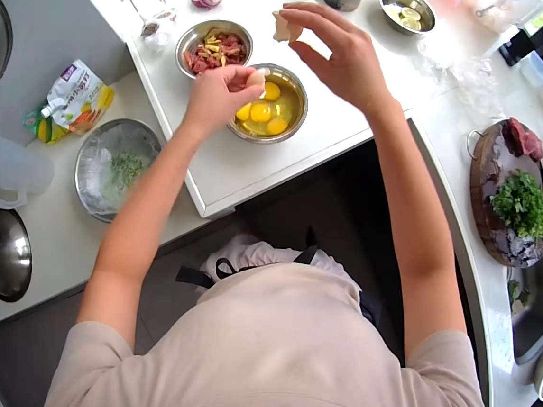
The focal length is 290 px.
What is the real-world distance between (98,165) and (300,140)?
0.425 m

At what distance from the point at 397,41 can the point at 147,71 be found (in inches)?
21.90

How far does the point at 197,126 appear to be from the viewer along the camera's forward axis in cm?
33.4

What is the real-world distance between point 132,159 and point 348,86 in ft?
1.573

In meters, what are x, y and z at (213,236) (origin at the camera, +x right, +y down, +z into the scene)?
(-0.249, 0.145, 1.243)

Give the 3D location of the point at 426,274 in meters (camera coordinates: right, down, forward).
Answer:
(0.185, 0.083, 0.303)

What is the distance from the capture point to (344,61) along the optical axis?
0.247 meters

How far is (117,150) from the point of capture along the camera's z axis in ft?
1.868

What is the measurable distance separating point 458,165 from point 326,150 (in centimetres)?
29.8

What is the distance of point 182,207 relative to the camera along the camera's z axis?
58.7 cm

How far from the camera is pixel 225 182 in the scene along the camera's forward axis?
1.633ft

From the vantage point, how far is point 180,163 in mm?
342

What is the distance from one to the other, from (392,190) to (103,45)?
2.001 ft

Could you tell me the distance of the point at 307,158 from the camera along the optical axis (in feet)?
1.672

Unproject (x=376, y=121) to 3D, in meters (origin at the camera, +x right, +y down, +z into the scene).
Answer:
(0.112, -0.085, 0.284)

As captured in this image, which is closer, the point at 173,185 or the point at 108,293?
the point at 108,293

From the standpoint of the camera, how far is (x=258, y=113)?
1.647ft

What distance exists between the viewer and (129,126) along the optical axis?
1.762ft

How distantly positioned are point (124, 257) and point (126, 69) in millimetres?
518
